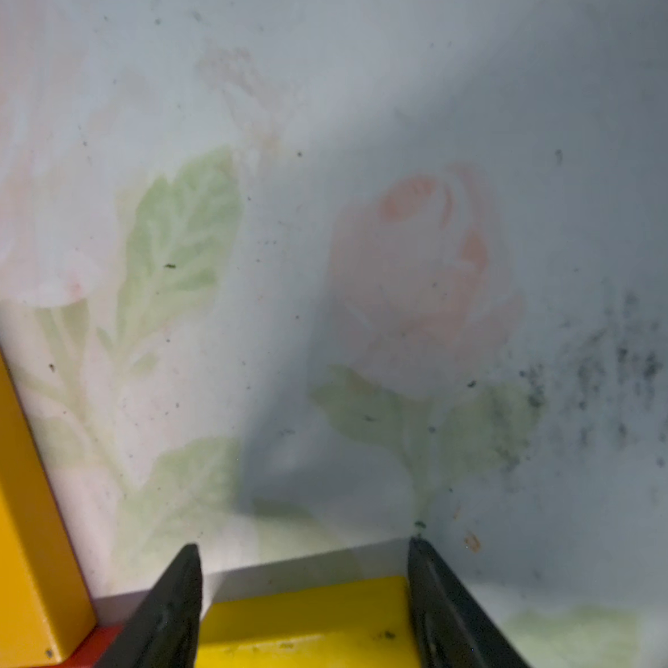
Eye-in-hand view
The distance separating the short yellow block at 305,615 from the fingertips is 1.7 centimeters.
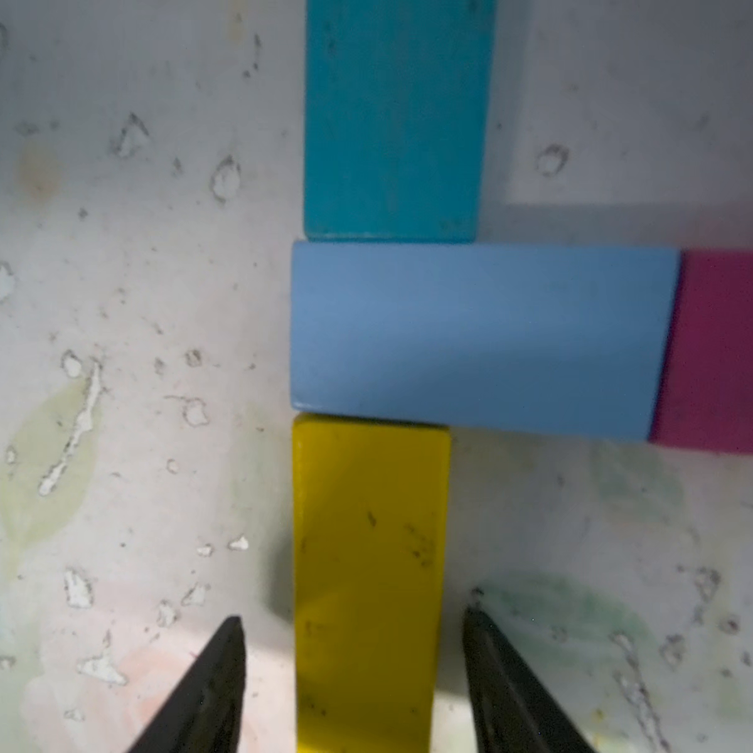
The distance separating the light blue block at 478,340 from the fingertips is 6.6 centimeters.
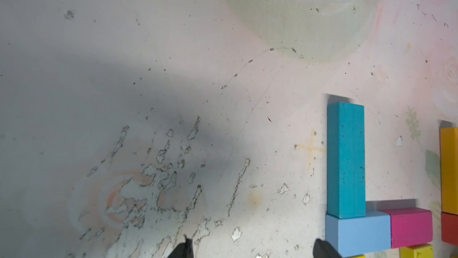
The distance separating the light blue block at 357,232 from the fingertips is 11.1 centimeters.
